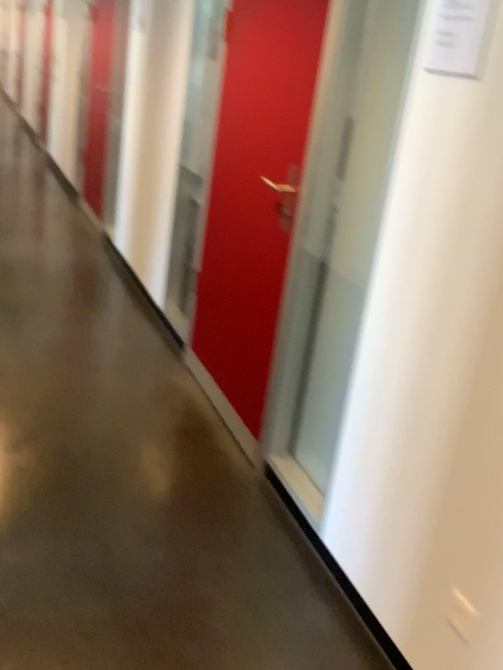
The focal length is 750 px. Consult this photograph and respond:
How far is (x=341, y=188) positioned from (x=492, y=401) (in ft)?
3.46

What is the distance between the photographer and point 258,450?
2.92 metres

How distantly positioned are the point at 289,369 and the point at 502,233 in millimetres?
1211

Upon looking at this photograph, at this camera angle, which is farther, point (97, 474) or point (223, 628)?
point (97, 474)

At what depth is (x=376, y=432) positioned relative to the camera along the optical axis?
201cm

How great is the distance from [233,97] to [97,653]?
1.92 metres

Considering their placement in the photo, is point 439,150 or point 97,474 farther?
point 97,474

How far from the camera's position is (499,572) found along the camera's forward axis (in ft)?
5.20

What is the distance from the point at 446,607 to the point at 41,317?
9.23 ft

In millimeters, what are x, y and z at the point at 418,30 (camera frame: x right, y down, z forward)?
(410, -744, 1791)

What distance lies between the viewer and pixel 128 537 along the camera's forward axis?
2379mm

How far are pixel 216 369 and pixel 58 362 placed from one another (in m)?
0.83

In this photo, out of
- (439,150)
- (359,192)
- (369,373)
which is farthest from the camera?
(359,192)

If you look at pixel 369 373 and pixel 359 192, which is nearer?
pixel 369 373

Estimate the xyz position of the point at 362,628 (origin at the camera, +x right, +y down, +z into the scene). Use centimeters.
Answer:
(31, 82, 215)

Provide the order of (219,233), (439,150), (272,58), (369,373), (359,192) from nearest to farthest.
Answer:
(439,150) < (369,373) < (359,192) < (272,58) < (219,233)

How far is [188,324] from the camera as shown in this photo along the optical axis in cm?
335

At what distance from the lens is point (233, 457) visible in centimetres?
286

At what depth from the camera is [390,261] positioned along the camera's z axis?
192 centimetres

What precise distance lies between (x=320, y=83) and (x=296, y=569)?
1.53 m

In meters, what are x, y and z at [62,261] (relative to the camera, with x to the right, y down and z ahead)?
(-1.22, -0.48, 4.83)

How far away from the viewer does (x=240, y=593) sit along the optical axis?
2.20 meters

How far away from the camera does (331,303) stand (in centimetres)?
252
